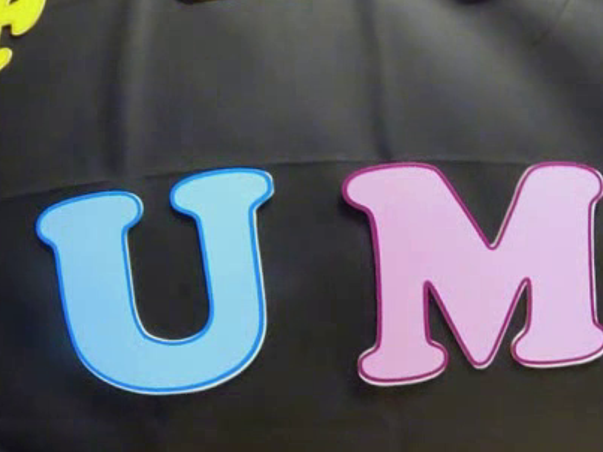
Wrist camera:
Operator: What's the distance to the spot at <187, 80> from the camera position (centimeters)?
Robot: Somewhere near 61.9 cm.
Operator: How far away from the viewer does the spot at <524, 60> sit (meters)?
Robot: I'd estimate 0.585 m.
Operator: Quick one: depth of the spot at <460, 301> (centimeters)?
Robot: Its depth is about 56.4 cm.
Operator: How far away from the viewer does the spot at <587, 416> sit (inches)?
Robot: That's 21.6 in.
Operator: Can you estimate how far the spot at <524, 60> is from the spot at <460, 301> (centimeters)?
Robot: Approximately 39.4 cm.
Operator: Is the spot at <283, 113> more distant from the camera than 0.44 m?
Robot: yes
